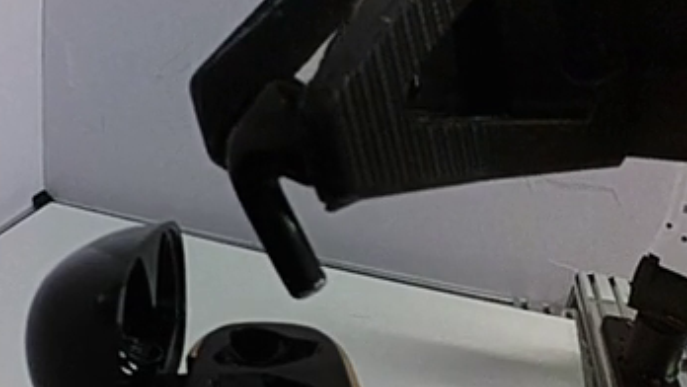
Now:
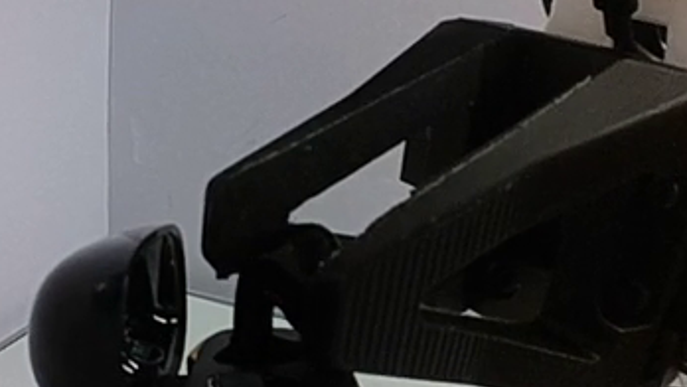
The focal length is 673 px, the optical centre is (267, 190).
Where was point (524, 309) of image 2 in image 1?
moved
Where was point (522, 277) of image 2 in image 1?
moved
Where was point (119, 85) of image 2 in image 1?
[53, 6]
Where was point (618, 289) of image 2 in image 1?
moved
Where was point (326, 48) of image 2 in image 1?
out of view
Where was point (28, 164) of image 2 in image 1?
out of view
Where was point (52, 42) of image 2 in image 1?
out of view
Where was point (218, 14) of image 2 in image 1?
out of view
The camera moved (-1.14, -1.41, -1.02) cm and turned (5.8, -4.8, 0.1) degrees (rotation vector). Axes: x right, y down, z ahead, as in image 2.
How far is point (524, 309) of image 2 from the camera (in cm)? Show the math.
Match in image 1: it moved, so can't triangulate
Depth ≈ 12.6 cm
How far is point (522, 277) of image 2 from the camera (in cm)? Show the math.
Match in image 1: it moved, so can't triangulate
Depth ≈ 12.7 cm
